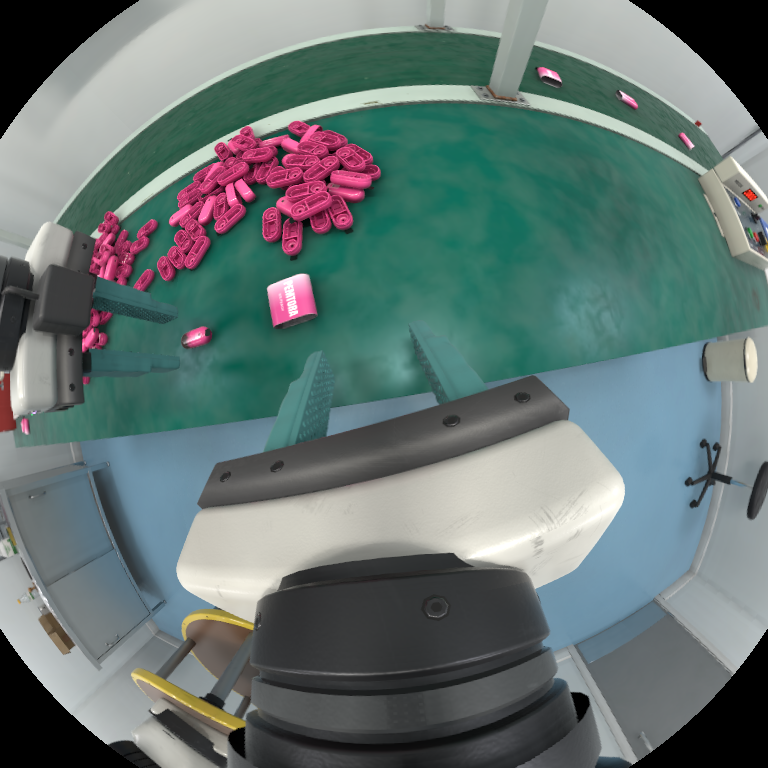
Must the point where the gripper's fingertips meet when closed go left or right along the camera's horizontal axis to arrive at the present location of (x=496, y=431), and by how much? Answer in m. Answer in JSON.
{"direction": "right", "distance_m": 0.036}

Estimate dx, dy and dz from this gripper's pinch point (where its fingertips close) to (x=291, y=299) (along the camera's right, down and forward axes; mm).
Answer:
(-68, -49, 30)

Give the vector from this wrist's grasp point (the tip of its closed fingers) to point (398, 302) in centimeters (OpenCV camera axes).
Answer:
(2.2, -4.8, 4.2)

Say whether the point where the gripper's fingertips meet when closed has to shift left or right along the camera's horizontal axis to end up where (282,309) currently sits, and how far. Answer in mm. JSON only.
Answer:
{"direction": "left", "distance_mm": 76}

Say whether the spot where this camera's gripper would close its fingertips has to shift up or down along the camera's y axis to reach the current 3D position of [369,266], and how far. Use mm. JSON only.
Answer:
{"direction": "up", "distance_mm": 82}

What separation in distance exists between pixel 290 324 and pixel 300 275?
4.5cm

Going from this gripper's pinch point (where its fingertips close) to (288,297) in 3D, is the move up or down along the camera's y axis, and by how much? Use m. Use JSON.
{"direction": "up", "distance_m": 0.052}

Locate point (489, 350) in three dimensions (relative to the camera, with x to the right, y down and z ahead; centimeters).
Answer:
(9.0, -2.9, 22.1)

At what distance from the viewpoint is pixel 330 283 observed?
0.230 meters

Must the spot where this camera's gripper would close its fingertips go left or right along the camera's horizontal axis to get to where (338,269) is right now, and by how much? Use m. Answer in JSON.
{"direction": "left", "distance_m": 0.031}

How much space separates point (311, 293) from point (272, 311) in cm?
3.7

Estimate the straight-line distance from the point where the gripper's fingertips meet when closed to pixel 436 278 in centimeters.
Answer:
9.7

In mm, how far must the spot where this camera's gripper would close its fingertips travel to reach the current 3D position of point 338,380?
58

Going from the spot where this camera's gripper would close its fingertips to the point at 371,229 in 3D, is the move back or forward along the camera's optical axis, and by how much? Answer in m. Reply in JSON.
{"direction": "forward", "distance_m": 0.042}

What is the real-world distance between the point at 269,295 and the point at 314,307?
44mm

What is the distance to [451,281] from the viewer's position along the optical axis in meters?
0.222

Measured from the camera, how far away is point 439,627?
0.082 feet

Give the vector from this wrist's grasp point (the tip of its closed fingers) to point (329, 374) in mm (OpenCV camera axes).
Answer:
(-26, 15, -7)

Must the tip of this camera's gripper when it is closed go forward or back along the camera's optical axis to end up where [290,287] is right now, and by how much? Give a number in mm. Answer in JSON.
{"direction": "forward", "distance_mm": 30}

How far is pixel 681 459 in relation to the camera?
0.861 meters
